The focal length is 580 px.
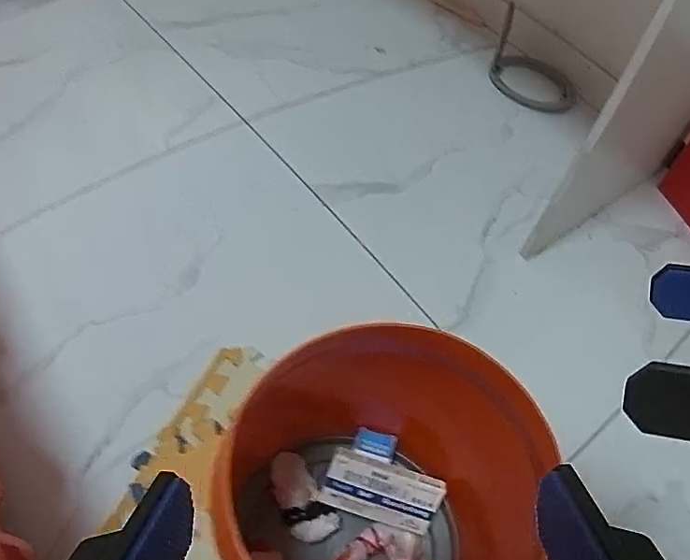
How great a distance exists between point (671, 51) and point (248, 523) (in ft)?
2.53

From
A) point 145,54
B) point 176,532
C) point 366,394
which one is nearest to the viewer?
point 176,532

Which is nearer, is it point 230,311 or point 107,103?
point 230,311

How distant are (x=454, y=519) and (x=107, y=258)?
2.007 feet

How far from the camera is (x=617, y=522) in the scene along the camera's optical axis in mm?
669

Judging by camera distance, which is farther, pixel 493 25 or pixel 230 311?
pixel 493 25

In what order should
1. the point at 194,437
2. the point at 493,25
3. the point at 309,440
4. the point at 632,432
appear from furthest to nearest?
the point at 493,25 → the point at 632,432 → the point at 194,437 → the point at 309,440

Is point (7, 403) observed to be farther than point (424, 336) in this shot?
Yes

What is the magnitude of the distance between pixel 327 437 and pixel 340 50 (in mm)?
933

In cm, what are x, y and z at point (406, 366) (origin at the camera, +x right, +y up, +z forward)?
(4.7, -6.6, 43.8)

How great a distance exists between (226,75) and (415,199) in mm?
478

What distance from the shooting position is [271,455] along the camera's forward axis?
0.55 m

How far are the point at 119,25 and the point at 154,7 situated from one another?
0.11 m

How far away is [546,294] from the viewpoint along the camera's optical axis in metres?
0.89

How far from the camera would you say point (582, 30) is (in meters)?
1.20

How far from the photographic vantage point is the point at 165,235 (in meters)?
0.85

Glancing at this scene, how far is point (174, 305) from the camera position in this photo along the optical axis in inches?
30.86

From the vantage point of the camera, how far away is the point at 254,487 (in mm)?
556

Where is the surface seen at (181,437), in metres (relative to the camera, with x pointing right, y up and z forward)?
(-0.195, -0.183, 0.646)

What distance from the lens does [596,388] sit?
0.80 meters

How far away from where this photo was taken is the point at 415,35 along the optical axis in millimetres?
1301

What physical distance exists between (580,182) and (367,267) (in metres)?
0.35

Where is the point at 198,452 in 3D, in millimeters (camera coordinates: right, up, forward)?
(-169, -195, 622)
